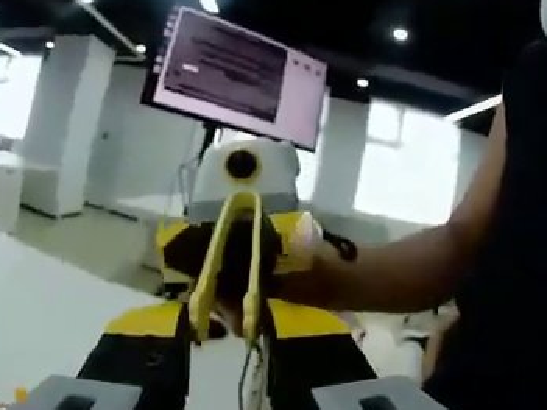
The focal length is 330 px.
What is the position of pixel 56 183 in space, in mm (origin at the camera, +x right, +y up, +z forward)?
(-2719, 205, 3511)

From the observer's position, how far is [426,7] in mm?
2380

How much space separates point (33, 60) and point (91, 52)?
52.95 inches

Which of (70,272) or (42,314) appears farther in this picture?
(70,272)

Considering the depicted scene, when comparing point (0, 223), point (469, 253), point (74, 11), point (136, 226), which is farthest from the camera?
point (136, 226)

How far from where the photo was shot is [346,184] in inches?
179.48

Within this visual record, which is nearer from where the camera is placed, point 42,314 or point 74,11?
point 42,314

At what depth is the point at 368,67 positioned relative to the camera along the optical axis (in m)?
3.757

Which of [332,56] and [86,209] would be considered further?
[86,209]

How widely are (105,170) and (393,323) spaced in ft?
14.436

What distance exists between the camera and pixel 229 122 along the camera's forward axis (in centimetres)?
95.0

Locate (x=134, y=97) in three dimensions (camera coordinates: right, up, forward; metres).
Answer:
(-2.137, 1.648, 4.584)

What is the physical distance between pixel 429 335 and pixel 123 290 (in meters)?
1.204

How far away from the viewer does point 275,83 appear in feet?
3.308

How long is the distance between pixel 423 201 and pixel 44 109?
216.48 inches

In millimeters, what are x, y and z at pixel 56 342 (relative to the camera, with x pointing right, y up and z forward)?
(-400, -284, 496)

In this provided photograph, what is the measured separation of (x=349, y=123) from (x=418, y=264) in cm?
449.7

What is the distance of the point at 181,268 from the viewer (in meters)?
0.115

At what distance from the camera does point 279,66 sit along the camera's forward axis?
1.008 metres

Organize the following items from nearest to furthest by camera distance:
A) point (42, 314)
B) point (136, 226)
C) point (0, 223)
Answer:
point (42, 314) → point (0, 223) → point (136, 226)

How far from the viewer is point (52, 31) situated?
352.5 cm

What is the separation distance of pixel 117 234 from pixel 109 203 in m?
0.932

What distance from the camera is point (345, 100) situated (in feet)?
14.937
